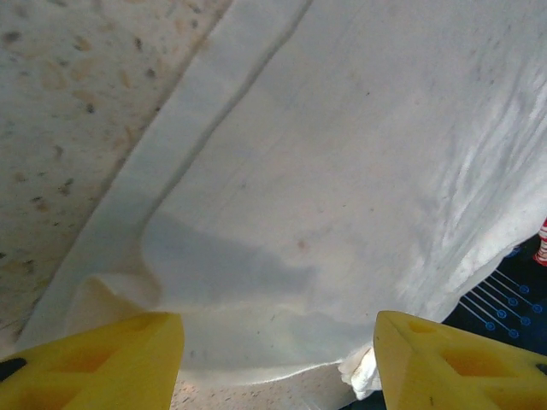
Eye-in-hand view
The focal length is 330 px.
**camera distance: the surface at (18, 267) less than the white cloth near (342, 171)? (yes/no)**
yes

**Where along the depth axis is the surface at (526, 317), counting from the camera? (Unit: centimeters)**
Roughly 70.8 centimeters from the viewpoint.

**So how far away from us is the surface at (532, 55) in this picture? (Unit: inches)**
It's roughly 7.6 inches from the lens.

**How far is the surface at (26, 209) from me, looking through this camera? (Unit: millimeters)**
Maybe 68 millimeters.

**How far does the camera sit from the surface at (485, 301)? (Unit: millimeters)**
The camera is 750 millimeters from the surface at (485, 301).

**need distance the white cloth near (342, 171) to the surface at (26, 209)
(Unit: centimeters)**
Estimated: 10.6 centimeters.

